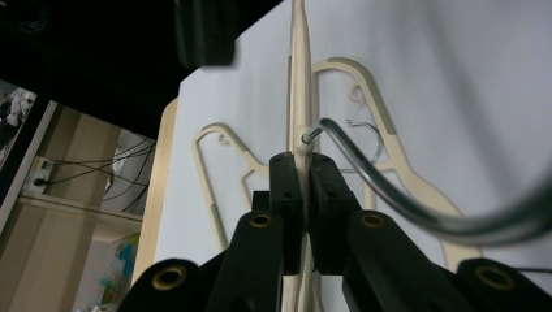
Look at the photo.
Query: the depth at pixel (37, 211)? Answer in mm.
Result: 1307 mm
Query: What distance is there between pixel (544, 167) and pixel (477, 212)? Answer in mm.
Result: 46 mm
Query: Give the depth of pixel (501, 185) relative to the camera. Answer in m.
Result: 0.180 m
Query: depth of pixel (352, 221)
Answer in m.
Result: 0.072 m
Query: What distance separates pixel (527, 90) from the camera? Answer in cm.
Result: 18.8 cm
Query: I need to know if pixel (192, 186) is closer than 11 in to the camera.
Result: no
